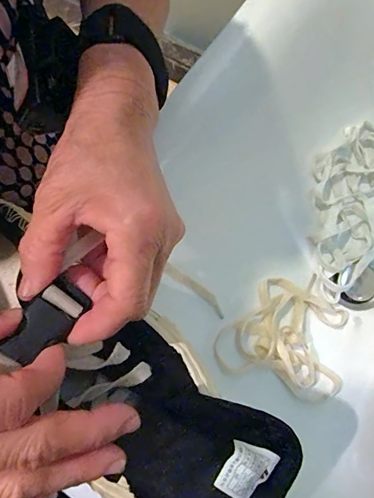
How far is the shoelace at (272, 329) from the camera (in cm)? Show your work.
Edges: (223, 328), (342, 327)
Physical span: about 11.2 cm
Apparent span = sqrt((342 - 223)^2 + (328 - 327)^2) = 119 px
Focal length: about 380 px
Distance from the camera = focal length * physical span / apparent span = 380 * 11.2 / 119 = 35.8 cm
